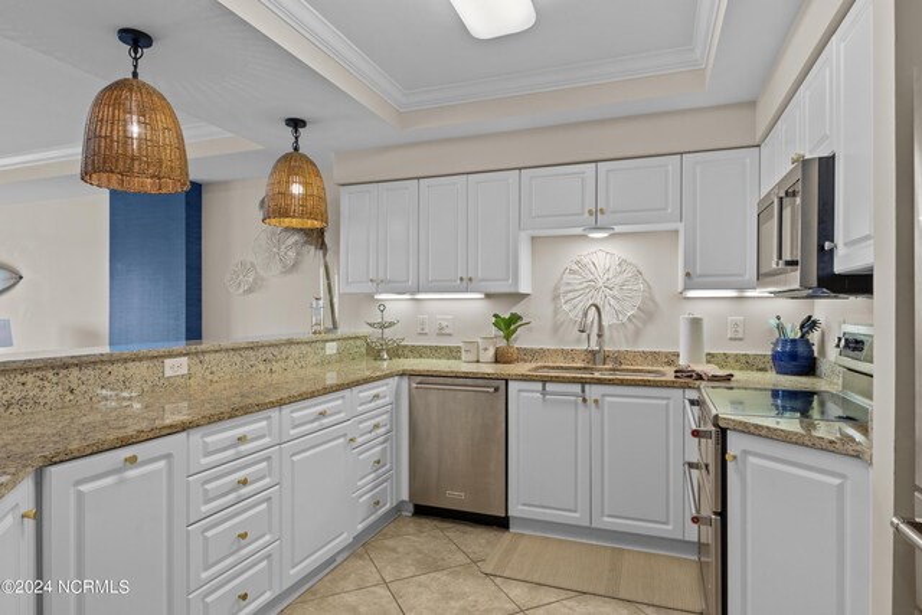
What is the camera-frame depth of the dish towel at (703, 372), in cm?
269.7
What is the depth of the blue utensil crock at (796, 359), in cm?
263.1
